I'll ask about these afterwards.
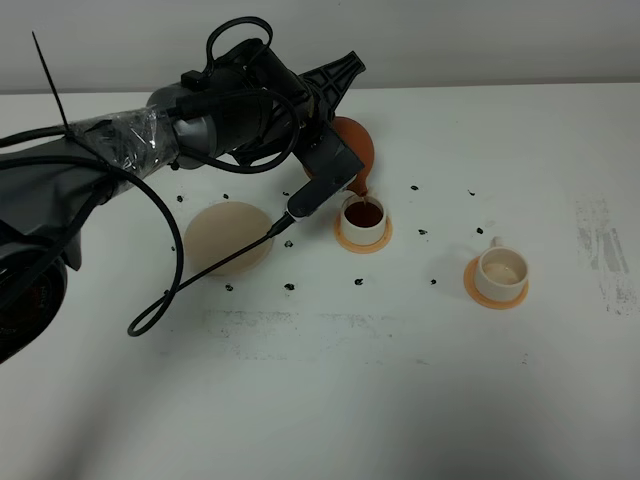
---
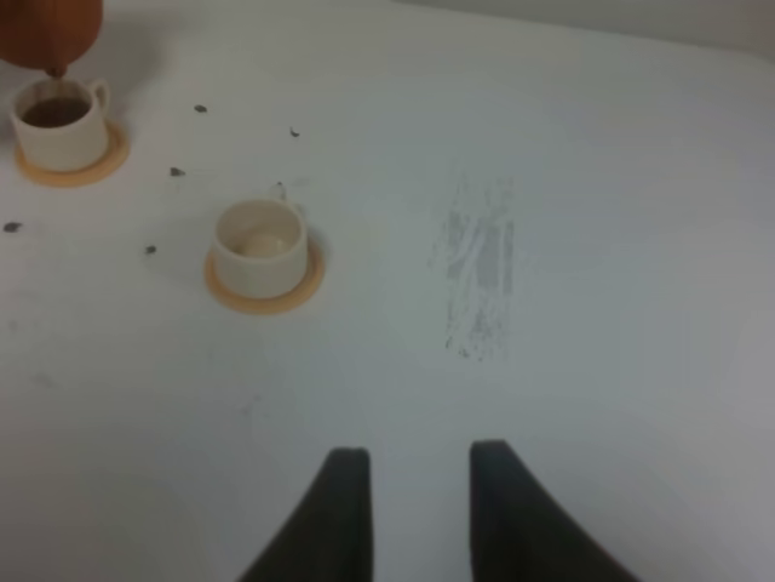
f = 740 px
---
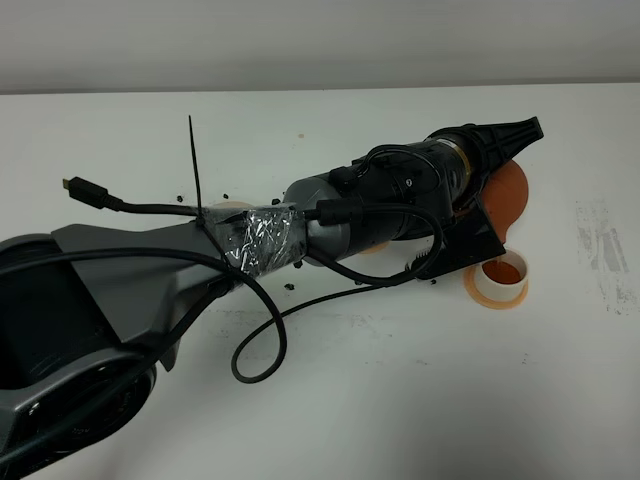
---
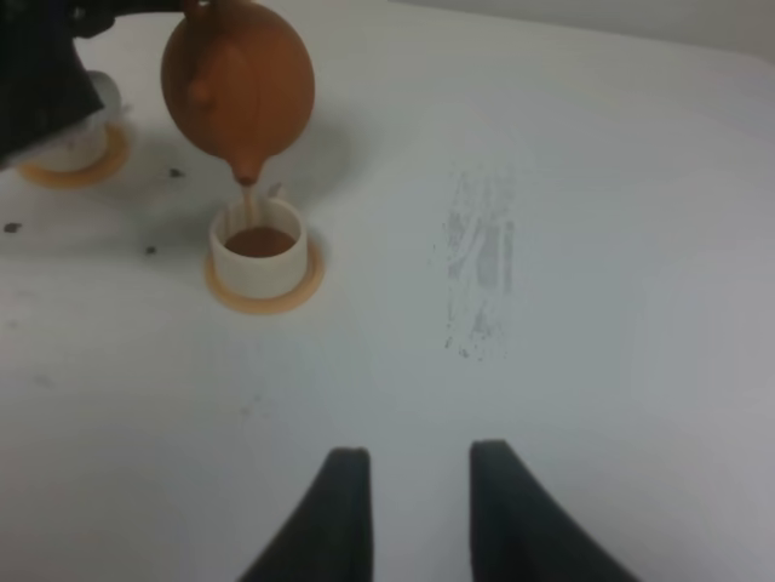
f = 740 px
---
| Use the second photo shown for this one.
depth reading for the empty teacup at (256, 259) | 0.423 metres |
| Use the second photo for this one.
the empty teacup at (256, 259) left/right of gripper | Left |
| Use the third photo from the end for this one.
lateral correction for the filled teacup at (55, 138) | Left |
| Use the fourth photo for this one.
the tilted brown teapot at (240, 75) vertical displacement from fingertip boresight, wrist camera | Up by 0.032 metres |
